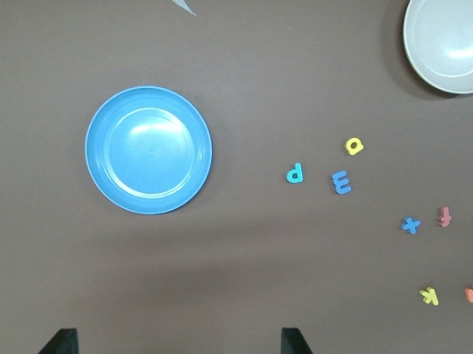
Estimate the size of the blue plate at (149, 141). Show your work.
Real span ≈ 19.8 cm
Edge pixels: (148, 86), (148, 213)
Span in the image = 213 − 86 = 127 px
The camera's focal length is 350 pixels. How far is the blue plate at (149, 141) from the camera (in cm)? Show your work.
Distance from the camera = focal length × real span ÷ span in the image = 350 × 19.8 ÷ 127 = 54.6 cm
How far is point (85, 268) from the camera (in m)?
0.589
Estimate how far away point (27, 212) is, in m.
0.573
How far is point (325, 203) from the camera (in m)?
0.576
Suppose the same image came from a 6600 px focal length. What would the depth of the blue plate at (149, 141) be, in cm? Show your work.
Distance from the camera = focal length × real span ÷ span in the image = 6600 × 19.8 ÷ 127 = 1029.0 cm
